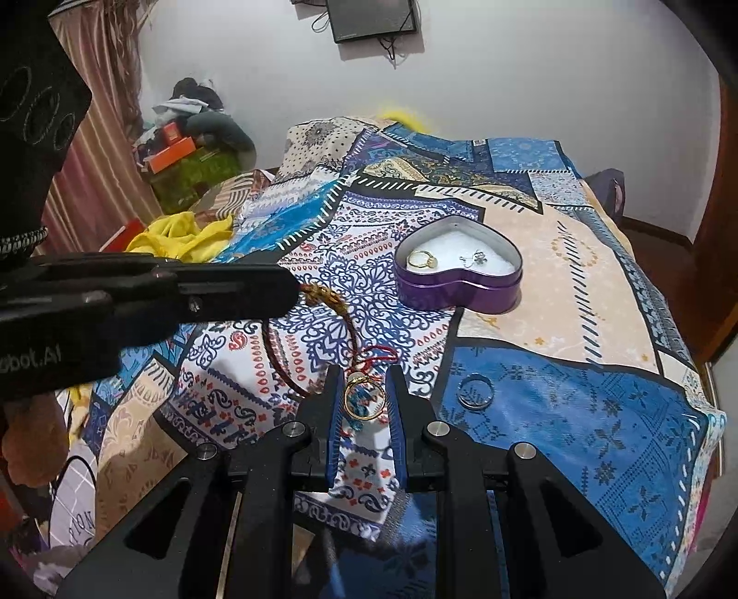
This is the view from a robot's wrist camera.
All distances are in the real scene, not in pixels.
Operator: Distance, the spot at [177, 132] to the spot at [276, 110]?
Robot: 0.59 m
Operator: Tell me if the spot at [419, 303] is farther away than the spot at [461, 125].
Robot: no
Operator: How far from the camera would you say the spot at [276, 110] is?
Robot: 1.33 m
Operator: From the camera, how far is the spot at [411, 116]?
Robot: 1.19 m
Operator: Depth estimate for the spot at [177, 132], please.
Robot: 1.11 m
